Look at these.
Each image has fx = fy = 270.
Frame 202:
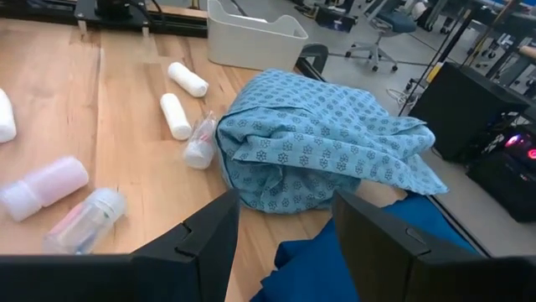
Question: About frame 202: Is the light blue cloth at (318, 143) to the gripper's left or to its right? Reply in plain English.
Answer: Relative to the gripper, the light blue cloth at (318, 143) is on the right.

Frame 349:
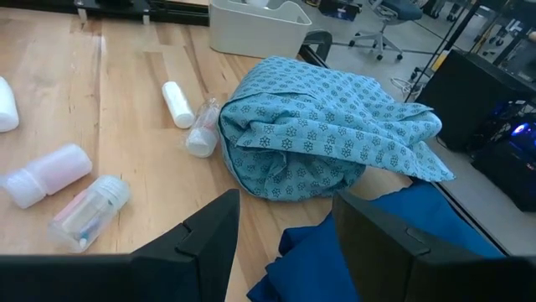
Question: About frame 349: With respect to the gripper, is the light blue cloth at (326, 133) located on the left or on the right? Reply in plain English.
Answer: Horizontally, the light blue cloth at (326, 133) is offset from the gripper to the right.

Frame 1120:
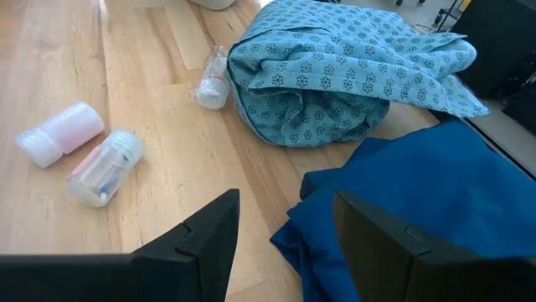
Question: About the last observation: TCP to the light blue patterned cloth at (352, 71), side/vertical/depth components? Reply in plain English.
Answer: The end effector reaches the light blue patterned cloth at (352, 71) with its fingertips after moving 5.8 cm right, 4.0 cm up and 13.2 cm forward.

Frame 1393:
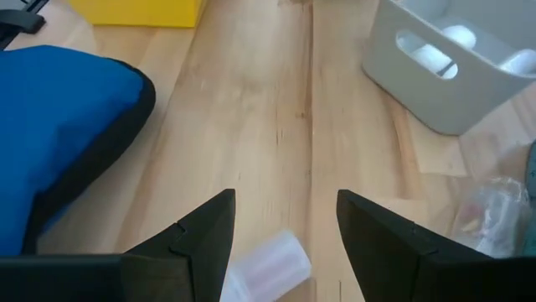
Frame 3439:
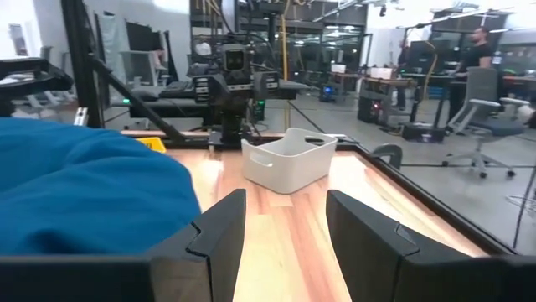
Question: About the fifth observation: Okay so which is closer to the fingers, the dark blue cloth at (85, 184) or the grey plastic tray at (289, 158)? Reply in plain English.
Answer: Between the dark blue cloth at (85, 184) and the grey plastic tray at (289, 158), my fingertips are closest to the dark blue cloth.

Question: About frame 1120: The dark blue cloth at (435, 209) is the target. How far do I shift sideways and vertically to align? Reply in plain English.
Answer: To aim the arm at the dark blue cloth at (435, 209), jog it 11.5 cm right and 5.4 cm down.

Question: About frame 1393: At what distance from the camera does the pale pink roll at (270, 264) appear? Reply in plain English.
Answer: The camera is separated from the pale pink roll at (270, 264) by 16.1 cm.

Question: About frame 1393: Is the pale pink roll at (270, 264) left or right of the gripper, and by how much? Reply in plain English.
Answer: With respect to the gripper tips, the lateral displacement of the pale pink roll at (270, 264) is 0.8 cm left.

